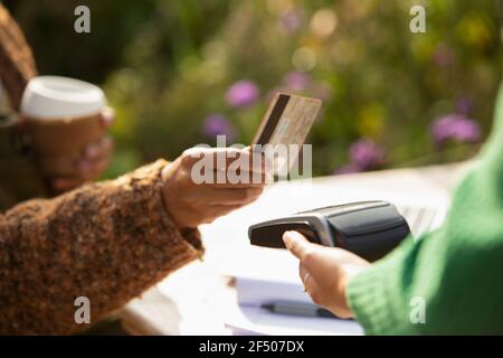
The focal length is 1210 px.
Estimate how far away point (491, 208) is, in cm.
82.9
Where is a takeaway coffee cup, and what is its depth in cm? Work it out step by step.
Location: (62, 120)
Opposite edges: (56, 175), (65, 77)
Span in the image = √((65 - 56)² + (175 - 77)²) = 98 px
Physical span ≈ 11.3 cm
Depth = focal length · physical span / span in the image = 1210 · 11.3 / 98 = 139.5 cm
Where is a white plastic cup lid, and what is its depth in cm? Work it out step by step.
Location: (60, 97)
Opposite edges: (21, 99), (105, 99)
Span in the image = 105 - 21 = 84 px
Physical span ≈ 9.6 cm
Depth = focal length · physical span / span in the image = 1210 · 9.6 / 84 = 138.3 cm
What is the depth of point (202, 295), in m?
1.235
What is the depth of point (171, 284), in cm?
128.1
